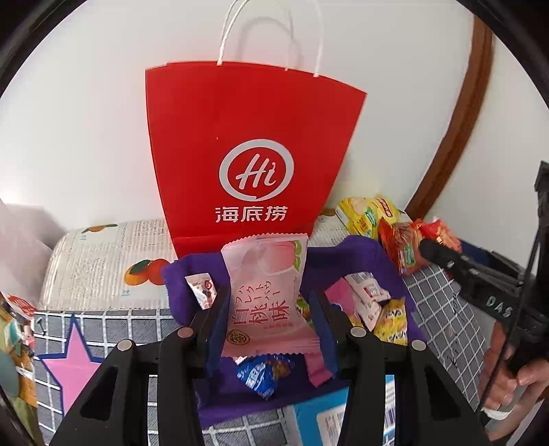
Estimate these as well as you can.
**Question:** Distance from camera: which is greater, the yellow packet at (393,320) or the blue wrapped candy at (262,374)? Use a full sentence.
**Answer:** Between the yellow packet at (393,320) and the blue wrapped candy at (262,374), the object deeper in the scene is the yellow packet.

**Question:** Estimate the distance between the camera and the big red paper bag at (246,144). A rough figure will do. Use a full sentence.
**Answer:** From the lens, the big red paper bag at (246,144) is about 8 inches away.

**Question:** Is the small white packet at (367,291) nearer to the point the photo was taken from than the pink peach snack pack at (265,294)?
**Answer:** No.

**Question:** What's the spatial distance between the pink peach snack pack at (265,294) and the small white packet at (367,291)? A rough figure will do. Use a full sentence.
**Answer:** The segment joining the pink peach snack pack at (265,294) and the small white packet at (367,291) has a length of 9 inches.

**Question:** what depth is point (386,219) at
A rough figure will do. Tell me briefly.
**Answer:** Measured from the camera, point (386,219) is 16 inches away.

